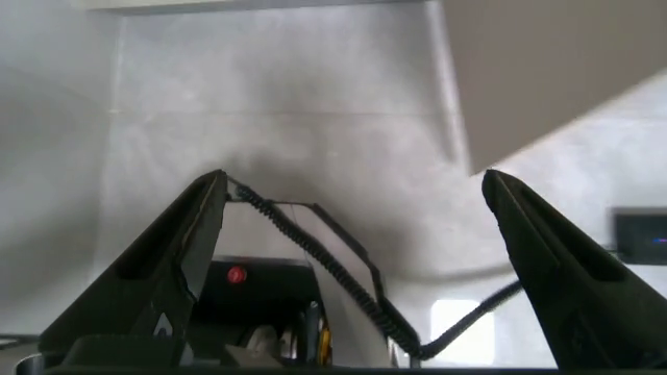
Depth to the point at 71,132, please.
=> 31.6 inches
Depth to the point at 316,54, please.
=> 32.5 inches
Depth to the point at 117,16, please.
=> 35.1 inches
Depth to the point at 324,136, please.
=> 31.6 inches
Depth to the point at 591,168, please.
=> 27.4 inches
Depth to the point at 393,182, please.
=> 30.1 inches
